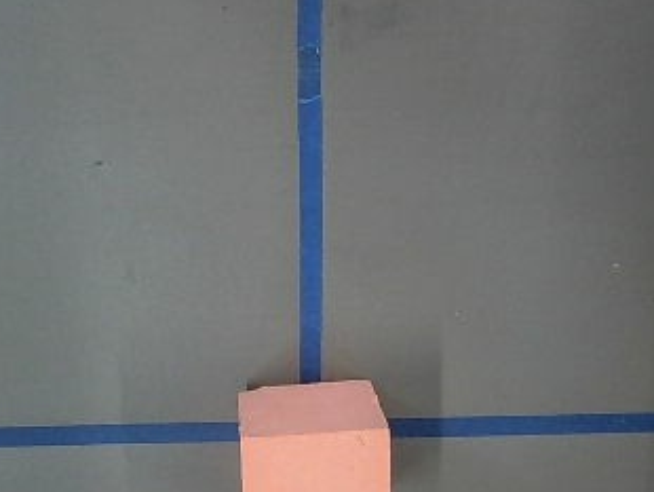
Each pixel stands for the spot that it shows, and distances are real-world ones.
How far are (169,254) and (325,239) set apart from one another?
7.0 cm

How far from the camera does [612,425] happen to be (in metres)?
0.474

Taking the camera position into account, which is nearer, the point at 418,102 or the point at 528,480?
the point at 418,102

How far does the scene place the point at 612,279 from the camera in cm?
45.6

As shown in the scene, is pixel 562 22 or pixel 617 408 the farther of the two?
pixel 617 408

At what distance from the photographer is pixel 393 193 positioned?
43.8cm

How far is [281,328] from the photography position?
449 mm

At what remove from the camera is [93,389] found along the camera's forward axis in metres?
0.448

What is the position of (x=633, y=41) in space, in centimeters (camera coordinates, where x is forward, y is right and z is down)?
(43.1, 13.0, -8.7)

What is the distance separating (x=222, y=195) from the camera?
0.432m

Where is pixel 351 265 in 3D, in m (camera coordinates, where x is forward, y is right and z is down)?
(0.444, 0.011, 0.009)

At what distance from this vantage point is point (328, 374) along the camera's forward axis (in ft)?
1.496

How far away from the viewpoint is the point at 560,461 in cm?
47.6

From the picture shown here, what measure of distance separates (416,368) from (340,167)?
0.331 ft

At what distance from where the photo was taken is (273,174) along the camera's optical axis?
43.1 centimetres

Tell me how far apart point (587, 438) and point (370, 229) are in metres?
0.146

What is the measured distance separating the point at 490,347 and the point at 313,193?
0.110 metres

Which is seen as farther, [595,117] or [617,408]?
[617,408]

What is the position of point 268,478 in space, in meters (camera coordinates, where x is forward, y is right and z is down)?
(0.398, -0.024, 0.095)

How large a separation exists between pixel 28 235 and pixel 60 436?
0.320ft

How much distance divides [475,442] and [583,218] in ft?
0.379
